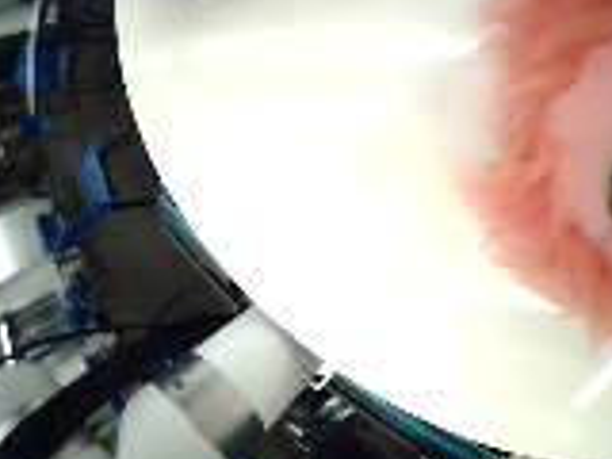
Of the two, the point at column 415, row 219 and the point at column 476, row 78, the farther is the point at column 415, row 219.
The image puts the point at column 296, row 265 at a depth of 20.7 cm.
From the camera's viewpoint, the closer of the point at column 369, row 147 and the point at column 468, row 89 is the point at column 468, row 89.
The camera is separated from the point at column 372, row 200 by 15.1 cm.
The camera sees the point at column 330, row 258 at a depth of 18.4 cm.
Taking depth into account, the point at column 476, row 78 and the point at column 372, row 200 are 8.0 cm apart.
